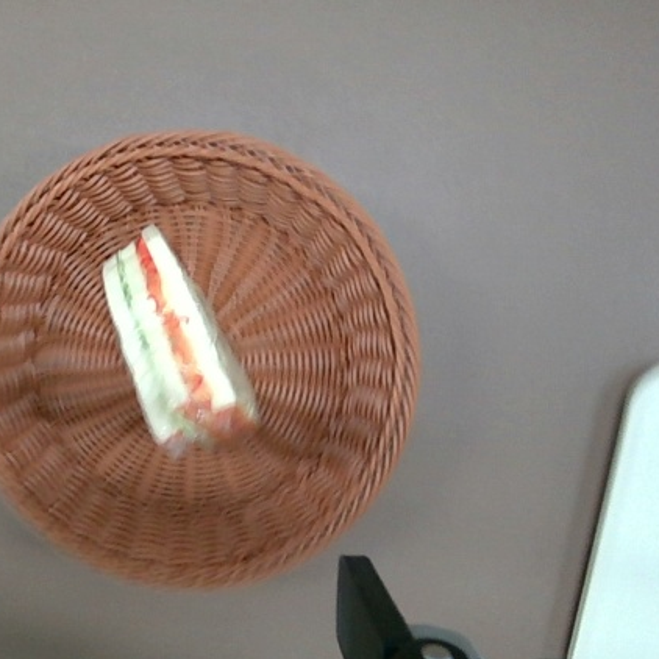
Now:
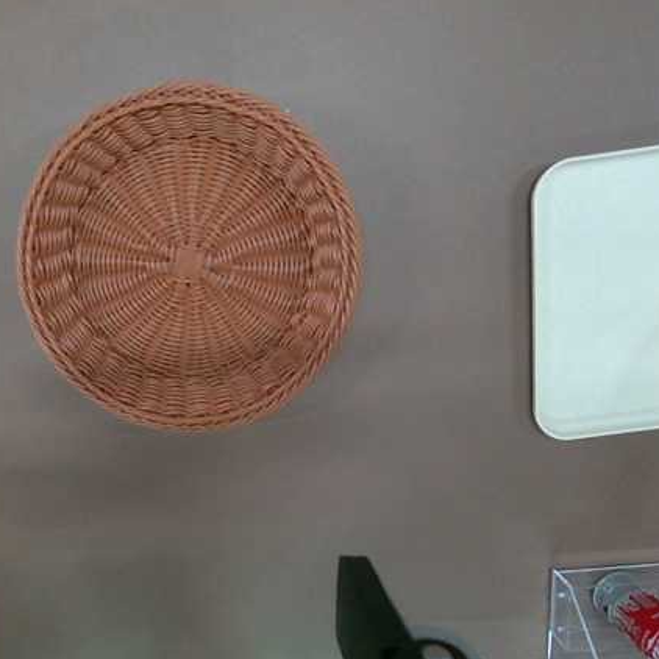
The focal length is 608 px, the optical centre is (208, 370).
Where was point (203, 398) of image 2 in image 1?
[158, 537]
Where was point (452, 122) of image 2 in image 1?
[553, 280]
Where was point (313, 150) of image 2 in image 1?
[385, 267]
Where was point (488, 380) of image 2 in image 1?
[519, 604]
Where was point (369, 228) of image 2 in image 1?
[422, 379]
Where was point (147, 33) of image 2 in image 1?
[215, 71]
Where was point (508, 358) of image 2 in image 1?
[551, 583]
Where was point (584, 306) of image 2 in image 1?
out of view
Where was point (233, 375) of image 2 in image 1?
[203, 516]
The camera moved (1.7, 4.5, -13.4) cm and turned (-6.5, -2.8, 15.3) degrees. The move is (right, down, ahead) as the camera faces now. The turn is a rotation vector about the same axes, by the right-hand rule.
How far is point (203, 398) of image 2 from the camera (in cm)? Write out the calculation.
Match in image 1: (158, 537)
Lens distortion: small
With the camera's turn undone = (158, 537) rotated by (6.5, 2.8, -15.3) degrees = (224, 469)
Disparity in y = 469 - 398 = 71 px
Pixels from centre = 469 - 370 = 99 px
Depth = (focal length * move down - pixels from centre * move ahead) / disparity = (608 * 4.5 - 99 * (-13.4)) / 71 = (2736 - (-1326.6)) / 71 = 4062.6 / 71 = 57.2 cm
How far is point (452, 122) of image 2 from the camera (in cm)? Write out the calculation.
Match in image 1: (553, 280)
Lens distortion: small
With the camera's turn undone = (553, 280) rotated by (6.5, 2.8, -15.3) degrees = (557, 106)
Disparity in x = 557 - 452 = 105 px
Pixels from centre = 557 - 208 = 349 px
Depth = (focal length * move right - pixels from centre * move ahead) / disparity = (608 * 1.7 - 349 * (-13.4)) / 105 = (1033.6 - (-4676.6)) / 105 = 5710.2 / 105 = 54.4 cm
